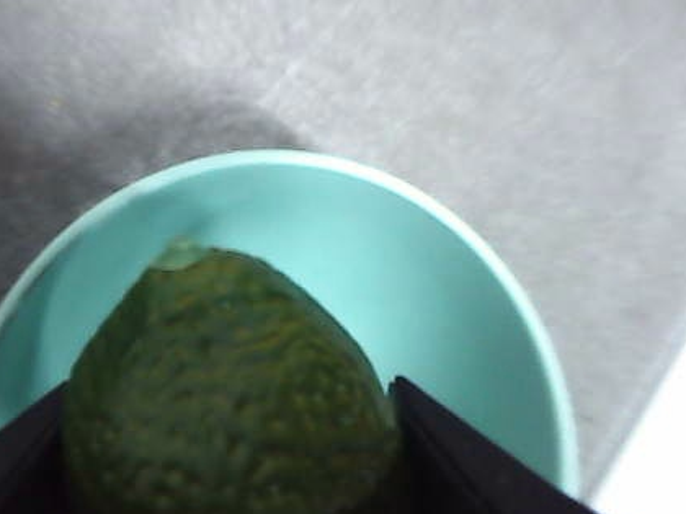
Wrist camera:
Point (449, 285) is 4.6 centimeters above the counter.
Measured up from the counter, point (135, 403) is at 10.0 centimeters.
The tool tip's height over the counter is 7.2 centimeters.
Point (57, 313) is 3.3 centimeters above the counter.
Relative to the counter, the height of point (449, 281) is 4.7 centimeters.
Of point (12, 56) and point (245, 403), point (245, 403) is higher.
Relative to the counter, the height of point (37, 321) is 3.8 centimeters.
